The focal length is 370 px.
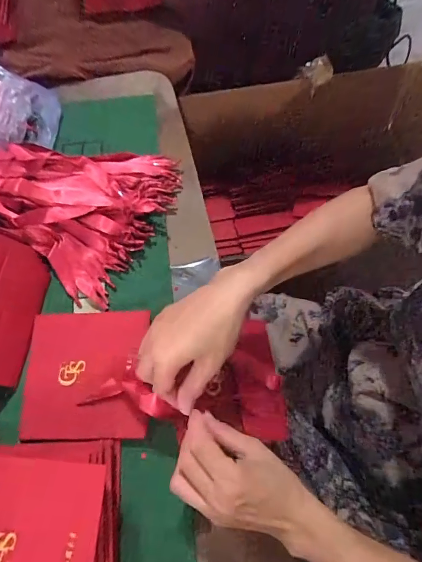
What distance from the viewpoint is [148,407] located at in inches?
14.24

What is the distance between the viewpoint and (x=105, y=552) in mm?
327

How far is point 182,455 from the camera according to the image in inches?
12.64

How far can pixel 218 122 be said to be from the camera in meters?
0.74

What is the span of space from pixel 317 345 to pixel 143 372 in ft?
1.02

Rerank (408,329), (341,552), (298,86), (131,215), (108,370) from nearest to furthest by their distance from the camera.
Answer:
(341,552) < (408,329) < (108,370) < (131,215) < (298,86)

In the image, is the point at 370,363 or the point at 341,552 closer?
the point at 341,552

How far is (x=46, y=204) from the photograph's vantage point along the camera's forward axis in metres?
0.47

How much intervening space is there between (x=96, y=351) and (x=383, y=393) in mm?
348

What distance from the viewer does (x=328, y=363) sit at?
0.57m

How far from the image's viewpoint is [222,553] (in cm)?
38.4

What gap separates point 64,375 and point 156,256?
0.596 ft

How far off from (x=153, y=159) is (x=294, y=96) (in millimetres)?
388

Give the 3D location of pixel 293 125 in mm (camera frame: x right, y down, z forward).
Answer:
(175, -336, 801)

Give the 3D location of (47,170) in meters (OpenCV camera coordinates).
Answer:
(-0.218, -0.146, 0.483)

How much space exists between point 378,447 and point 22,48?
2.705 feet

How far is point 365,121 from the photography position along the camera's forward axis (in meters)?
0.83

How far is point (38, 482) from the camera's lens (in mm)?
333

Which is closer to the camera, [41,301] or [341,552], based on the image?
[341,552]

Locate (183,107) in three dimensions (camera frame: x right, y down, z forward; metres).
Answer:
(-0.053, -0.327, 0.695)

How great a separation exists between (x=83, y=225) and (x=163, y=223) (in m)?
0.10

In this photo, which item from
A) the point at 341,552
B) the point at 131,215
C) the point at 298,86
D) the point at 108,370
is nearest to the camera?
the point at 341,552

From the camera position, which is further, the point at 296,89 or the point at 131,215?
the point at 296,89
